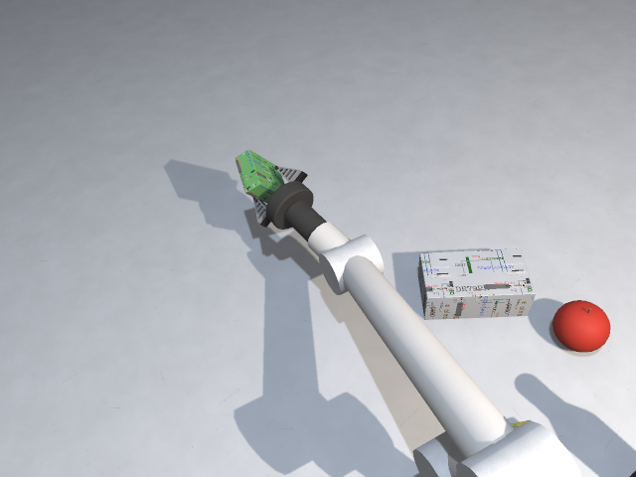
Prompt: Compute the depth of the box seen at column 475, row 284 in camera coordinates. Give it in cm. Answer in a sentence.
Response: The photo places the box seen at column 475, row 284 at a depth of 80.5 centimetres.

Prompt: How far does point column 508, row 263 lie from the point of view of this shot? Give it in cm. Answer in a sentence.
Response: The camera is separated from point column 508, row 263 by 82.6 centimetres.

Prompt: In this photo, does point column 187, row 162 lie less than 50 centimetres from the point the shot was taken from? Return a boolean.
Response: false

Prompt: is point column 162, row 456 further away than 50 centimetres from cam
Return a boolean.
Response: true

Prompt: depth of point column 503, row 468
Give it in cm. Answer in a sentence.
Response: The photo places point column 503, row 468 at a depth of 39.7 centimetres.

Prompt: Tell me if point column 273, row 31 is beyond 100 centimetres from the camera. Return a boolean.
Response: true

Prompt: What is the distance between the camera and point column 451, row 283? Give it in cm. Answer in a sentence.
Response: The camera depth at point column 451, row 283 is 81.0 centimetres.

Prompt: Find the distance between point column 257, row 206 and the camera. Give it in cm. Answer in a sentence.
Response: In this image, the depth of point column 257, row 206 is roughly 84.8 centimetres.

